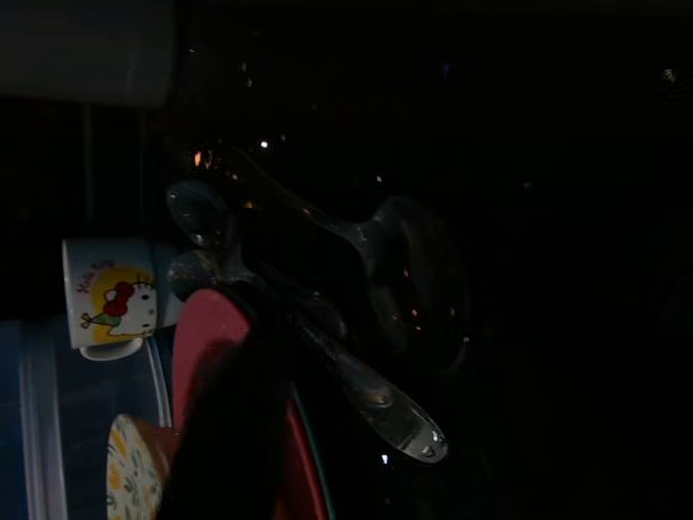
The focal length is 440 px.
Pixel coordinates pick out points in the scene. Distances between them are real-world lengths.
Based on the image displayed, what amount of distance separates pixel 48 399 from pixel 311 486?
373 millimetres

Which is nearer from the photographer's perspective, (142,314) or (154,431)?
(154,431)

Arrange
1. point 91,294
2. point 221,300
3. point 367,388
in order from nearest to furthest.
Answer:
point 367,388 < point 221,300 < point 91,294

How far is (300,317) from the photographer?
0.182 metres

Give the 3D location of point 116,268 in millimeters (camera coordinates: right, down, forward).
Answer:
(-195, 9, 369)

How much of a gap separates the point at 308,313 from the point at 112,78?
10.40 inches

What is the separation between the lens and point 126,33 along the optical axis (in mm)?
316

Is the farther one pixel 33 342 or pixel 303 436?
pixel 33 342

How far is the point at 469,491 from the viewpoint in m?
0.139

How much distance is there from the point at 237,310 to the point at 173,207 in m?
0.159

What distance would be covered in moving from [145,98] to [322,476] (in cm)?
32.7

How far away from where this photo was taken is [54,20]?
0.288 meters

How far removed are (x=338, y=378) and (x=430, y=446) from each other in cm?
3.8

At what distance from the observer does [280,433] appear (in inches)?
2.80

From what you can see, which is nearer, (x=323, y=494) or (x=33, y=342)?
(x=323, y=494)

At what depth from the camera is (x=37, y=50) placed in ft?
0.956

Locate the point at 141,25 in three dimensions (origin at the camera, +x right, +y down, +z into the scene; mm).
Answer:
(-151, -167, 321)

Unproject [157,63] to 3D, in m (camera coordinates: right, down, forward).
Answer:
(-0.147, -0.147, 0.337)

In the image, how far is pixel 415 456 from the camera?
0.132 metres

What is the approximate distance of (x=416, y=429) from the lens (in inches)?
5.25

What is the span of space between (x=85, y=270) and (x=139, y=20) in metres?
0.195

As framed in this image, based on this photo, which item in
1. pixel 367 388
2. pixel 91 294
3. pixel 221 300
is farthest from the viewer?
pixel 91 294

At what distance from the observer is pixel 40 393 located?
0.402 meters
